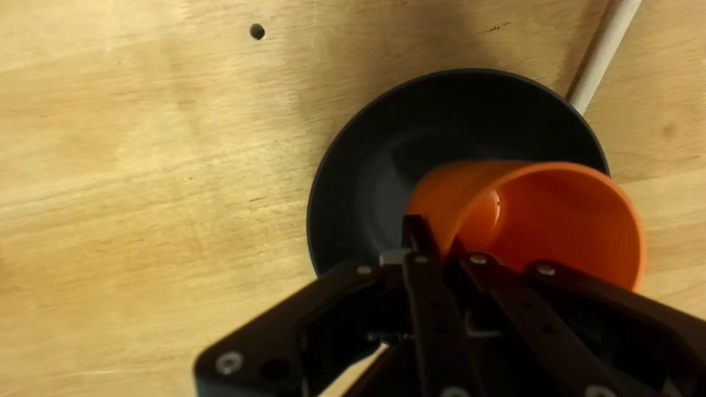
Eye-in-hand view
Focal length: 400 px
Can you estimate how far point <474, 49> is from the bowl seen at <348, 165>, in millimetres? Roughly is fine.
=> 113 millimetres
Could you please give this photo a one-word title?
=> Gripping
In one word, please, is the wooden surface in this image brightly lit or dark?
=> Bright
Guess how far point <474, 49> is from the lens. Measure in millimetres. Roughly is fine.
=> 266 millimetres
Has the cup seen at <562, 221> got more than 300 millimetres of space between it and the camera? Yes or no?
=> No
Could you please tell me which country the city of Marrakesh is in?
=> Morocco
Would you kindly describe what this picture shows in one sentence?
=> A black robotic gripper is at an orange cup tilted over a dark round dish on a light wooden surface, with a pale rod near the top right.
Give me the depth of point <208, 256>. Measure in millimetres. Roughly is fine.
=> 310 millimetres
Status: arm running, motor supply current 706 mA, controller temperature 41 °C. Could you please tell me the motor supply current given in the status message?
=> 706 mA
